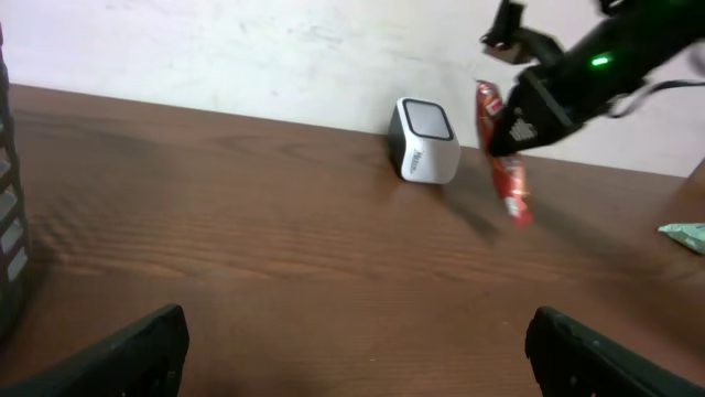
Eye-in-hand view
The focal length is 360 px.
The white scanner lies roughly 416 mm from the fingertips.
